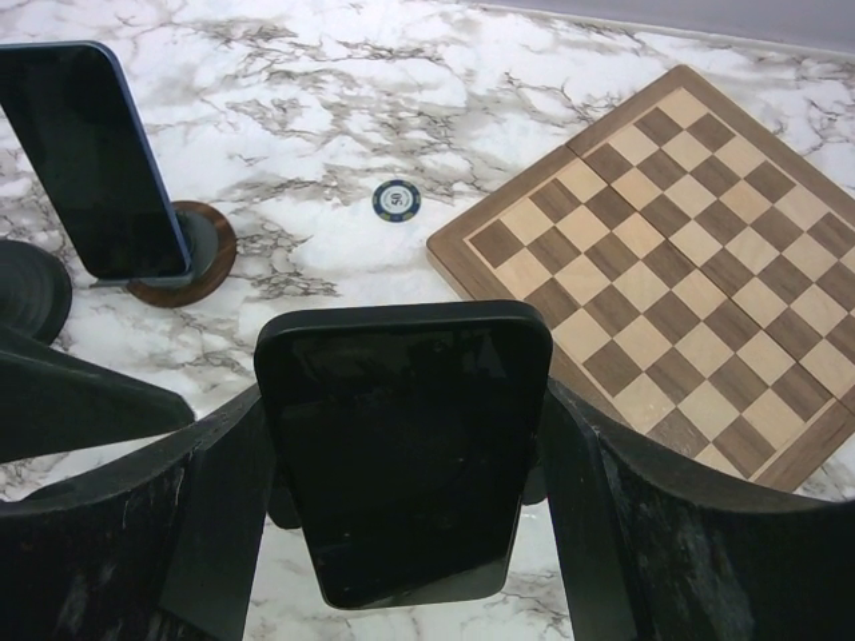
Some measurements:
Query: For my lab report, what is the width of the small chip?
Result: The small chip is roughly 4.0 cm across.
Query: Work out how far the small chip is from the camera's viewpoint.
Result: The small chip is at a depth of 43.3 cm.
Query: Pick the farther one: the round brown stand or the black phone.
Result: Between the round brown stand and the black phone, the one lying at greater depth is the round brown stand.
